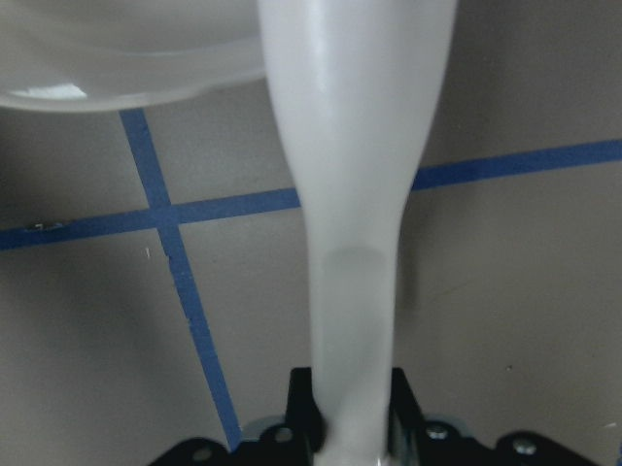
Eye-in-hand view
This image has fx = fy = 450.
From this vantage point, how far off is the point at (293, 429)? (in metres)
0.12 metres
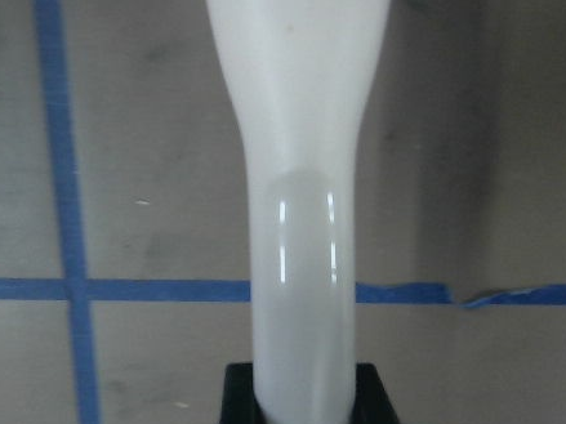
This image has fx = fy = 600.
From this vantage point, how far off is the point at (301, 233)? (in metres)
0.12 metres
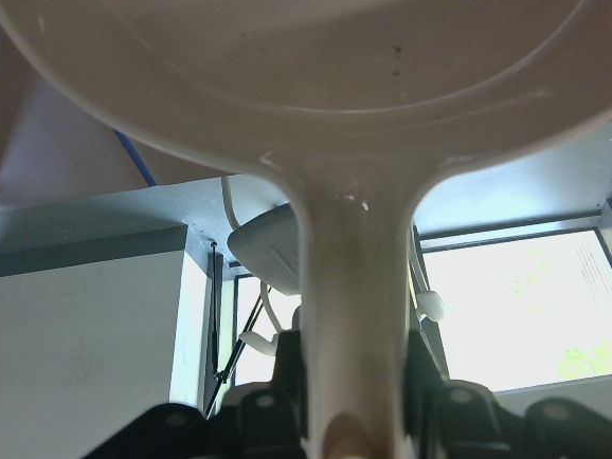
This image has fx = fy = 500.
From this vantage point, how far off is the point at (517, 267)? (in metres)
2.14 metres
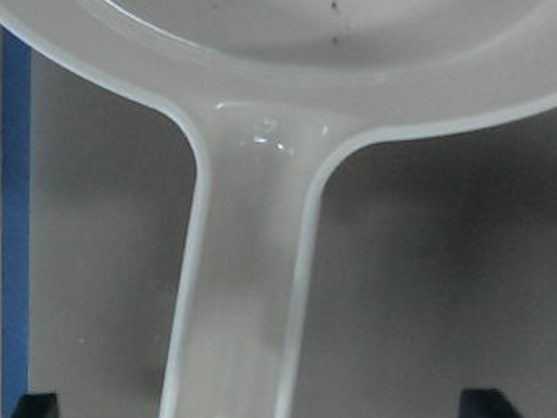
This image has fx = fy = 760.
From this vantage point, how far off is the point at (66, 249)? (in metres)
0.26 metres
